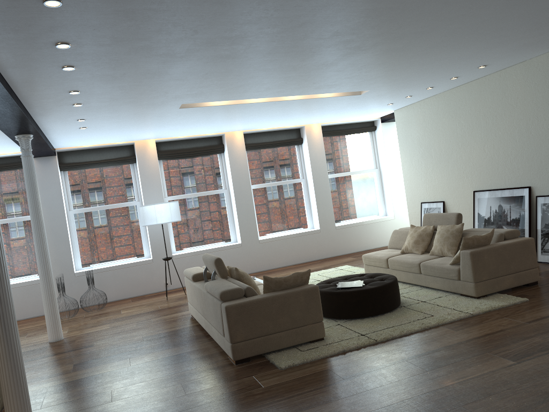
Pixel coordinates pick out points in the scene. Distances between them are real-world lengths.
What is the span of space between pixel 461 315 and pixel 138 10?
4.24 metres

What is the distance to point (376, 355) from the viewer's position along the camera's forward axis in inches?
169

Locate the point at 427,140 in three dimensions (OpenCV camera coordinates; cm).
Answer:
(301, -128, 934)

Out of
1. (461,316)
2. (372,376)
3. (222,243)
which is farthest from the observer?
(222,243)

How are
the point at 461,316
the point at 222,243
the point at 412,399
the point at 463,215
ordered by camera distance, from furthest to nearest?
1. the point at 222,243
2. the point at 463,215
3. the point at 461,316
4. the point at 412,399

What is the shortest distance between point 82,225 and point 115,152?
1557mm

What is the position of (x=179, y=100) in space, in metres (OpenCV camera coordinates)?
(-1.25, -1.40, 6.29)

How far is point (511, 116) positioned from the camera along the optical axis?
24.2 feet

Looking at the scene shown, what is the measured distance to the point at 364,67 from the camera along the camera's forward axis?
19.6 ft

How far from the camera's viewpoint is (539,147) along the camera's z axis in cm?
701

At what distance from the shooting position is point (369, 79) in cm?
675

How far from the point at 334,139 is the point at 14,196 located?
270 inches

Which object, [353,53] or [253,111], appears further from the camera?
[253,111]

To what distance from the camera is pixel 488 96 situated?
25.5ft

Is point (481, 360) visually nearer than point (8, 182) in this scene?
Yes

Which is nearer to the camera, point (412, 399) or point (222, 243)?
point (412, 399)

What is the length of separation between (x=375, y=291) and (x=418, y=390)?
201 cm

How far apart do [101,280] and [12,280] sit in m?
1.59

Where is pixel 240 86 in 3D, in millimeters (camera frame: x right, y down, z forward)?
(-424, -1517, 6020)

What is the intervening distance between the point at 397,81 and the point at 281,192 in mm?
4217

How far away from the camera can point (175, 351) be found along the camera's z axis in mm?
5338

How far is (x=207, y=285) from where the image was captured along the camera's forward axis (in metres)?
5.35

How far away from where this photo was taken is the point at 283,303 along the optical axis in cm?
474
